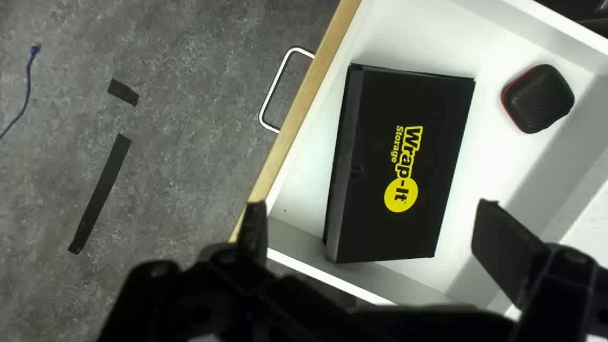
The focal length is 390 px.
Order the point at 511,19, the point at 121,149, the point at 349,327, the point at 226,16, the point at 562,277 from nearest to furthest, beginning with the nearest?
the point at 349,327
the point at 562,277
the point at 511,19
the point at 226,16
the point at 121,149

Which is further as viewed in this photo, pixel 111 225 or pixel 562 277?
pixel 111 225

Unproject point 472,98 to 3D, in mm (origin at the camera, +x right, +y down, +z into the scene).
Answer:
(220, -95, 519)

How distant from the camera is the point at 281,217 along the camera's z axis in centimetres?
56.8

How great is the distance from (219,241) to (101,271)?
450 mm

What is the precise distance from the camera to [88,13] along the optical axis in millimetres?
1164

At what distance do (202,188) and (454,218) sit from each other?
929 mm

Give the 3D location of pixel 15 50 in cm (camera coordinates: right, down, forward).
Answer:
(-89.1, -37.2, 119.4)

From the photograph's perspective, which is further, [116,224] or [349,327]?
[116,224]

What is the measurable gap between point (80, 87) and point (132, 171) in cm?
30.6

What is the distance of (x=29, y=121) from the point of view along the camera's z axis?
1.257 metres

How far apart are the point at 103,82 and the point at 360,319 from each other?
4.398 feet

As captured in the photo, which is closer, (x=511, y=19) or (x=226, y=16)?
(x=511, y=19)

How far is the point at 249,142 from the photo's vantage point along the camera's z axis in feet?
4.164

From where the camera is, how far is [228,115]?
49.10 inches

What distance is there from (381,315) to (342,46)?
34.7cm

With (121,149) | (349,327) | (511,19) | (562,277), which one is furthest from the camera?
(121,149)

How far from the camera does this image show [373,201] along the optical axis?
0.509m

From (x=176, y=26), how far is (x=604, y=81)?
1.064 m

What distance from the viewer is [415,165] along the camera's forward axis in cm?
50.9

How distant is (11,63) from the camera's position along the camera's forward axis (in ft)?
3.952

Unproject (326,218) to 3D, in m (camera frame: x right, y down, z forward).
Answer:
(0.031, 0.066, 0.547)

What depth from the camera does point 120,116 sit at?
125.2 centimetres
